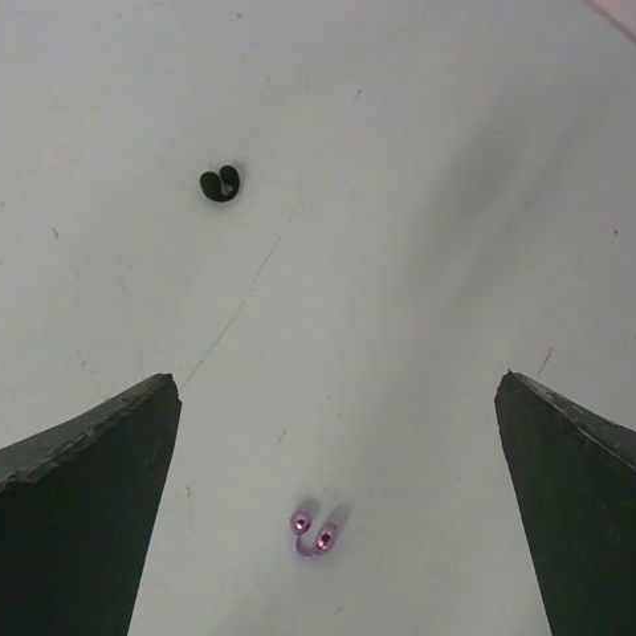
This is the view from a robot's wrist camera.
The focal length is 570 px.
Closer to the TCP: the lilac earbud at column 308, row 553 or the black earbud at column 219, row 184? The lilac earbud.
